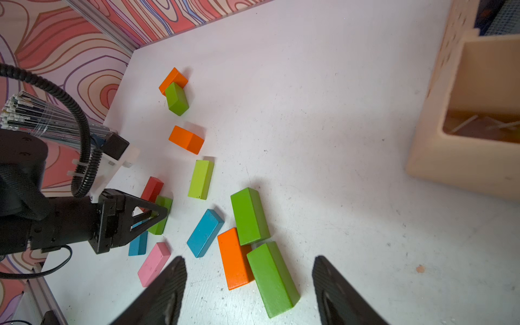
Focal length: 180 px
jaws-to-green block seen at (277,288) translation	Right 26 millimetres, down 104 millimetres, forward 51 millimetres
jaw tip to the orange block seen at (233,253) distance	136 millimetres
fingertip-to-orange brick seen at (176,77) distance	419 millimetres
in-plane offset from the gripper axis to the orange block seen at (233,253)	Left 22 millimetres, down 102 millimetres
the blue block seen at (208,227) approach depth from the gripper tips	136 millimetres
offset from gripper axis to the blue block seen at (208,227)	Left 64 millimetres, down 111 millimetres
